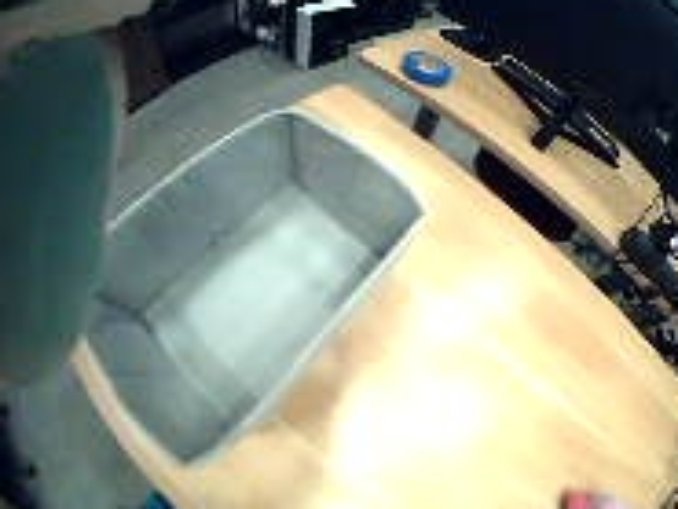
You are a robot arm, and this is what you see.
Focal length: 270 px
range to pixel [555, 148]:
492 millimetres
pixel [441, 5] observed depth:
499 millimetres
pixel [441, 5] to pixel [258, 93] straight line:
1536 millimetres
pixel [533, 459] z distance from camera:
298 millimetres
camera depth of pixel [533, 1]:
331 millimetres
